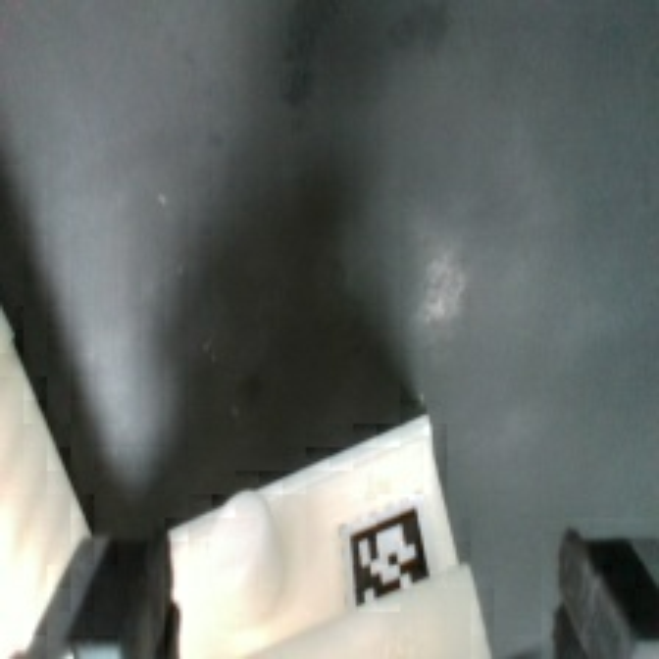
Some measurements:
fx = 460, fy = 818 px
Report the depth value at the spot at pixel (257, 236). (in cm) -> Approximately 12.9 centimetres.
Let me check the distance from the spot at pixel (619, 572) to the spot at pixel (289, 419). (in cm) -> Approximately 9.5 centimetres.
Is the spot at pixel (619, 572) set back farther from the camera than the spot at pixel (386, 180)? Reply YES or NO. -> NO.
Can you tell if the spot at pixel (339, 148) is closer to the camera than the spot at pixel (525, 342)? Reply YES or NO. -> YES.
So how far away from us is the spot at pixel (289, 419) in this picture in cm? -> Approximately 14.9 centimetres.
